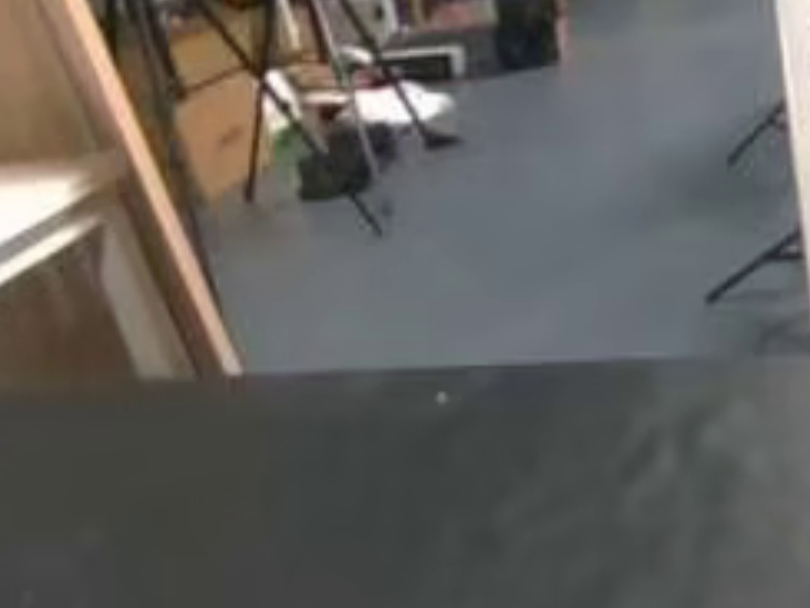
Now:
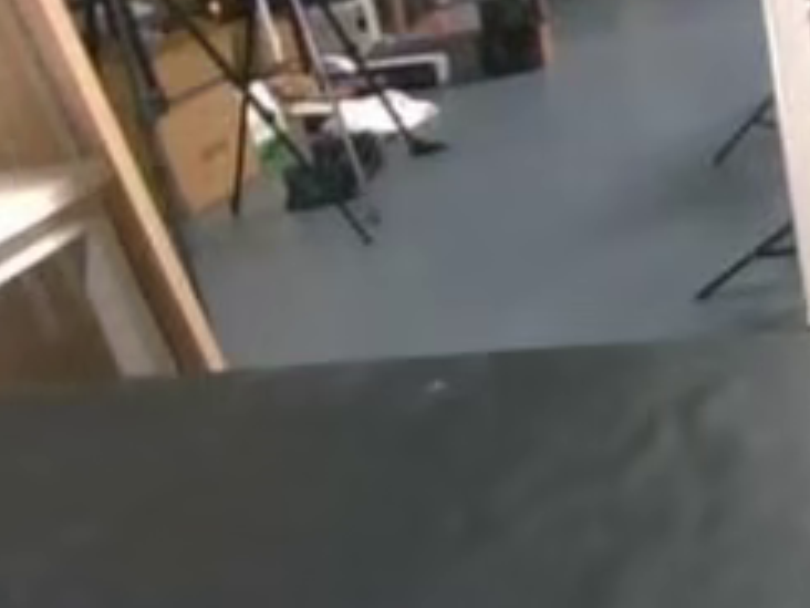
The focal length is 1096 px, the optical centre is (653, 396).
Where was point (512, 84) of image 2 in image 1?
[528, 79]
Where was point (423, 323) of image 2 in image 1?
[432, 317]
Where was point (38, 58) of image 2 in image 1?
[58, 48]
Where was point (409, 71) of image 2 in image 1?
[426, 62]
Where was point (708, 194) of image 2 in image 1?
[720, 195]
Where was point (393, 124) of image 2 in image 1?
[408, 116]
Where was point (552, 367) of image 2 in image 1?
[557, 382]
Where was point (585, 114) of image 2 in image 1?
[600, 111]
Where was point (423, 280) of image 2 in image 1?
[433, 274]
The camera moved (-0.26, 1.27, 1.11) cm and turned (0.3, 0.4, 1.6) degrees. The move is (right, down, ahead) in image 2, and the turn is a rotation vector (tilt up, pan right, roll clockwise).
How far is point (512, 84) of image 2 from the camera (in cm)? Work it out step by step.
Match in image 1: (528, 79)
Lens distortion: small
Corrected for the turn = (528, 79) rotated by (-0.3, -0.4, -1.6) degrees = (512, 89)
Parallax in y = 89 - 84 = 5 px, too small to triangulate
Estimated depth ≈ 483.4 cm
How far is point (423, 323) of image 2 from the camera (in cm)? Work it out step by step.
Match in image 1: (432, 317)
Lens distortion: small
Corrected for the turn = (432, 317) rotated by (-0.3, -0.4, -1.6) degrees = (422, 329)
Parallax in y = 329 - 323 = 6 px, too small to triangulate
Estimated depth ≈ 273.1 cm
